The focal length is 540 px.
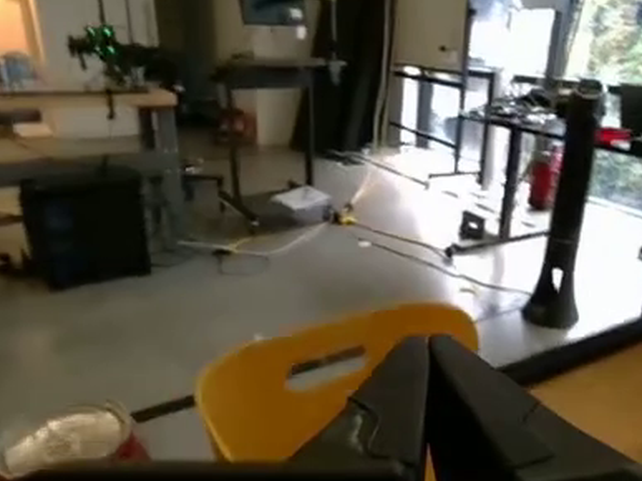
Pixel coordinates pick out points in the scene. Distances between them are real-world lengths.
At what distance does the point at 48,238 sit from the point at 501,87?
3827 millimetres

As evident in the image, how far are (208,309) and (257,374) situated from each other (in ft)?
7.668

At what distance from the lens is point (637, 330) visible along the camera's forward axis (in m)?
0.547

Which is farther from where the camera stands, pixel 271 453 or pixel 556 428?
pixel 271 453

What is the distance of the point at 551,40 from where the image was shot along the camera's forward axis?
4.388 metres

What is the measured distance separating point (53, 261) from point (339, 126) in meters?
3.826

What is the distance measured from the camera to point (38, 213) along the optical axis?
2.740m

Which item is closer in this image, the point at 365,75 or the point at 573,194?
the point at 573,194

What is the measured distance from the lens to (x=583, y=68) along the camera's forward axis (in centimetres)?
427.0

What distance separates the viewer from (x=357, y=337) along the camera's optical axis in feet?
1.152

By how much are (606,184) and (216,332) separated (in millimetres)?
3319

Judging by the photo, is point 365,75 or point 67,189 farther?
point 365,75

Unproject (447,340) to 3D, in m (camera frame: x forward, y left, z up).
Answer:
(0.103, -0.025, -0.020)

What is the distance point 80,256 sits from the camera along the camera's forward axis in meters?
2.888

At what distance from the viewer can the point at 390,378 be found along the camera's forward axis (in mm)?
83

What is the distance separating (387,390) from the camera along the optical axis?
79mm

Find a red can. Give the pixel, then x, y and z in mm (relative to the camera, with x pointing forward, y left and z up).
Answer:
(65,448), at (241, 111, -91)

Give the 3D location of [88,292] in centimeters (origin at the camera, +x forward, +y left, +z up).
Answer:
(271.9, 111.9, -25.8)
